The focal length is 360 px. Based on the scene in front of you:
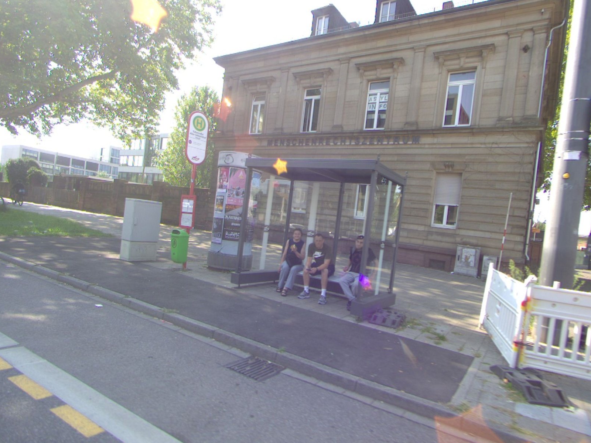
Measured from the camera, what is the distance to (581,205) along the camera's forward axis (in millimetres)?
5479

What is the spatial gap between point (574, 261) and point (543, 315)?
7.23 ft

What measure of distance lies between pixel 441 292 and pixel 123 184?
2417 centimetres

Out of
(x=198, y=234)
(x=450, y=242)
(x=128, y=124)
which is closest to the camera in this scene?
(x=450, y=242)

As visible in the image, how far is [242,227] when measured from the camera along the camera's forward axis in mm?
7118

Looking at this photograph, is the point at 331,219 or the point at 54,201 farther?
the point at 54,201

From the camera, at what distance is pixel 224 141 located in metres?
20.9

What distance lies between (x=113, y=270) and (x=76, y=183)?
29.6 m

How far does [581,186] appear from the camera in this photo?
17.9ft

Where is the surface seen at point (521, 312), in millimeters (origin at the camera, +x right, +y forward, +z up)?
(2638, 4144, -1019)

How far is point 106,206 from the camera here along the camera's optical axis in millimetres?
27518

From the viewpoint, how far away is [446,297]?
8582 millimetres

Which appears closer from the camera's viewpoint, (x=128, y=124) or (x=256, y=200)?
(x=256, y=200)

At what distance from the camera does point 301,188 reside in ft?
59.8

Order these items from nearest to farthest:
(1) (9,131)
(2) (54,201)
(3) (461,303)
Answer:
(3) (461,303), (1) (9,131), (2) (54,201)

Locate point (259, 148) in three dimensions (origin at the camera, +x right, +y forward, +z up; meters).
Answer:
(-1.92, 19.54, 3.71)

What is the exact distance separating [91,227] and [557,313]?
17478 mm

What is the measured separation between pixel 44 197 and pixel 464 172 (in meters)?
34.5

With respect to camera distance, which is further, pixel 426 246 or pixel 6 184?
pixel 6 184

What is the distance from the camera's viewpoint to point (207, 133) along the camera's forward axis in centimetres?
874

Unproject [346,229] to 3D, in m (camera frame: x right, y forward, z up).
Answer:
(2.29, 16.35, -0.35)

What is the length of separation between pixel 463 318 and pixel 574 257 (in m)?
2.05

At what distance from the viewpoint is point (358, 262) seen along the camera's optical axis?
22.0 ft
